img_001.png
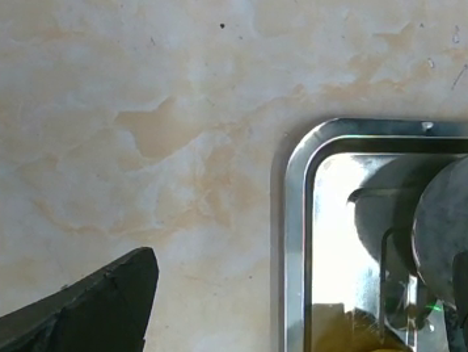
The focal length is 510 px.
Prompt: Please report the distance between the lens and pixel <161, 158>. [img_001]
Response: About 27.2 cm

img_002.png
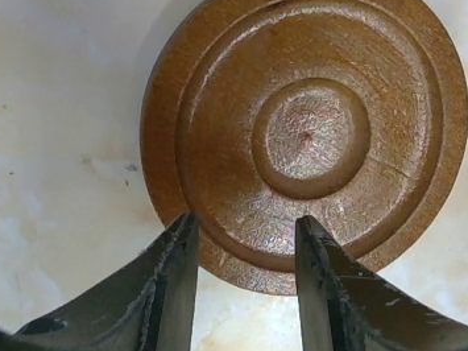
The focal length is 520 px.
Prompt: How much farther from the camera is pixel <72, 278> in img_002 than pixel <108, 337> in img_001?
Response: 5.5 cm

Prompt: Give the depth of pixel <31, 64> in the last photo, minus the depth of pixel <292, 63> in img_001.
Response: -13.3 cm

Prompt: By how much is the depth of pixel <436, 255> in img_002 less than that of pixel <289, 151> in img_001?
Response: 8.6 cm

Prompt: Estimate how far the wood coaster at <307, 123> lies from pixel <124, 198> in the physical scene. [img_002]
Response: About 6.4 cm

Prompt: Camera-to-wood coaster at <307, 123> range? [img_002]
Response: About 16.6 cm

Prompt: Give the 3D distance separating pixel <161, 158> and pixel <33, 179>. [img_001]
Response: About 6.1 cm

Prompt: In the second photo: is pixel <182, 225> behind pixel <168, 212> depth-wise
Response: No

